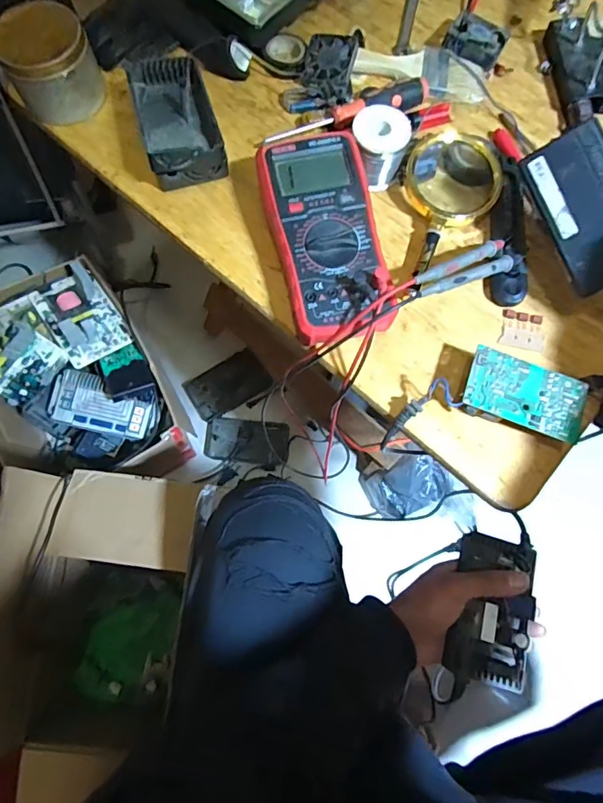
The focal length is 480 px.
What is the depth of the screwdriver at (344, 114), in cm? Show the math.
Edges: (262, 140), (428, 92)
True size across the view: about 17.2 cm
Apparent size = sqrt((428 - 262)^2 + (140 - 92)^2) = 173 px
Distance = focal length * true size / apparent size = 480 * 17.2 / 173 = 47.7 cm
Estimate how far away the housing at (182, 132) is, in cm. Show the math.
Edges: (161, 57), (194, 185)
True size across the view: about 12.8 cm
Apparent size = sqrt((194 - 161)^2 + (185 - 57)^2) = 132 px
Distance = focal length * true size / apparent size = 480 * 12.8 / 132 = 46.5 cm
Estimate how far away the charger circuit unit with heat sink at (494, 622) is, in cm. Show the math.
Edges: (477, 531), (453, 701)
True size across the view: about 16.4 cm
Apparent size = sqrt((477 - 453)^2 + (701 - 531)^2) = 172 px
Distance = focal length * true size / apparent size = 480 * 16.4 / 172 = 45.8 cm
